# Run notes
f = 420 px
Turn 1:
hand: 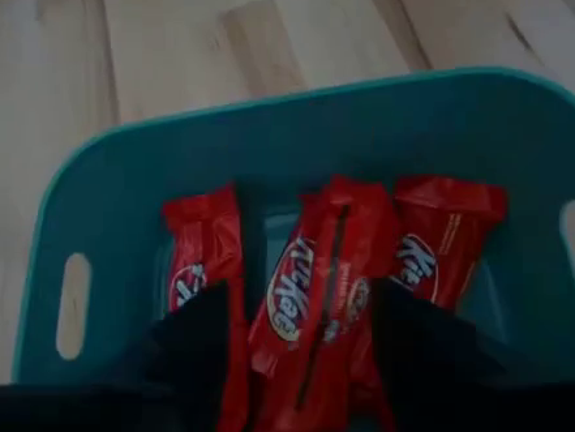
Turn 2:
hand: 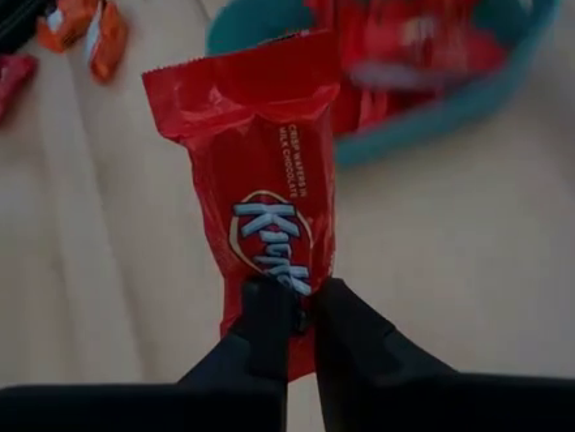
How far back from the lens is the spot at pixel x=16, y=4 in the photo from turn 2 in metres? 0.419 meters.
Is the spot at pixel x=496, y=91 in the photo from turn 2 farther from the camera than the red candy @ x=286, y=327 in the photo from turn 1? Yes.
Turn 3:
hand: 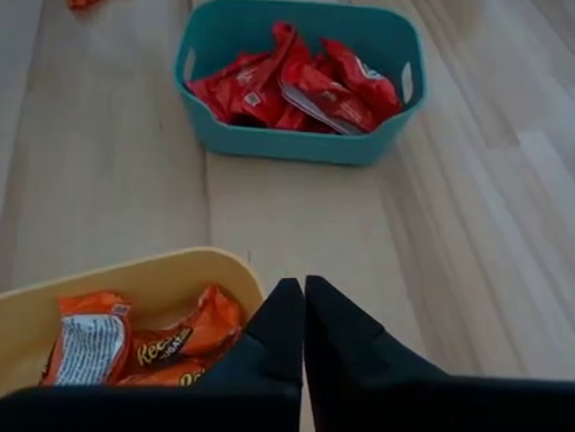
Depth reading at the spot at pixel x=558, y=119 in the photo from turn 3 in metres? 0.343 meters.
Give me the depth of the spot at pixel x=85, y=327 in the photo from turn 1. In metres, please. 0.134 meters.
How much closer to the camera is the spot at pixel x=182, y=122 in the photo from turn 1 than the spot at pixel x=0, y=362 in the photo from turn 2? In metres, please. 0.171 meters.
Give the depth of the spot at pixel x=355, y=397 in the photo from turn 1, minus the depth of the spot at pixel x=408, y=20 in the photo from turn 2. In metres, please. -0.091 meters.
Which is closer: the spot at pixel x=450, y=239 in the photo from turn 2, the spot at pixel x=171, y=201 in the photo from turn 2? The spot at pixel x=450, y=239 in the photo from turn 2.
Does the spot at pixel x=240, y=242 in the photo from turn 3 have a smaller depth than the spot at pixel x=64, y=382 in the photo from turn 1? No.
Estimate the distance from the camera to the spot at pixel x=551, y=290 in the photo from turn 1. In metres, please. 0.127 meters.
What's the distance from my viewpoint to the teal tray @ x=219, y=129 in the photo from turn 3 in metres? 0.268 meters.
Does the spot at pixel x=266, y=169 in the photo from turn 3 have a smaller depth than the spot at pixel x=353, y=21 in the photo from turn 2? No.
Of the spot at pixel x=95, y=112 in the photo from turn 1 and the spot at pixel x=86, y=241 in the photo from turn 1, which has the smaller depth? The spot at pixel x=86, y=241 in the photo from turn 1.
